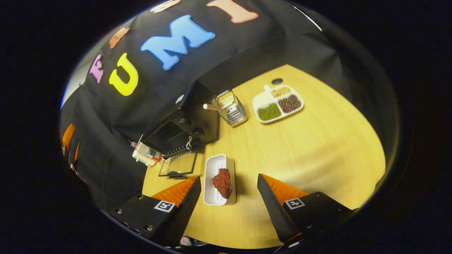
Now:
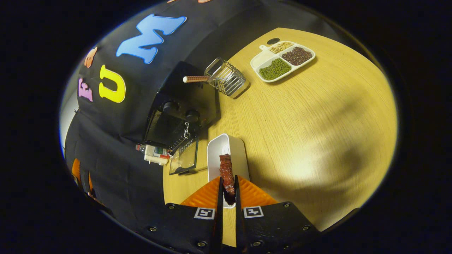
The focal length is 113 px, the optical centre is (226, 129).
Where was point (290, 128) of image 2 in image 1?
[268, 157]
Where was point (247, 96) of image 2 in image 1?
[243, 127]
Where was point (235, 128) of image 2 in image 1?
[229, 150]
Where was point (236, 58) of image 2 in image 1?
[242, 89]
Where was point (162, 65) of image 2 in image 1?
[177, 76]
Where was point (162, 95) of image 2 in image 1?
[181, 111]
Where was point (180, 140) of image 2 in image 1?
[180, 149]
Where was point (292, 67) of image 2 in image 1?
[282, 113]
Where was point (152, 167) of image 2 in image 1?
[136, 165]
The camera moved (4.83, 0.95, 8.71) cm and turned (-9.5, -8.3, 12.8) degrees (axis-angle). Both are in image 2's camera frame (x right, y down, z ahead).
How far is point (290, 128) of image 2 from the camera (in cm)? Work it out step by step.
In image 1: (268, 157)
Lens distortion: too large to triangulate
Depth by eye ≈ 16.1 cm
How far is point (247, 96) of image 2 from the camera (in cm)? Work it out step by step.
In image 1: (243, 127)
Lens distortion: too large to triangulate
Depth by eye ≈ 26.6 cm
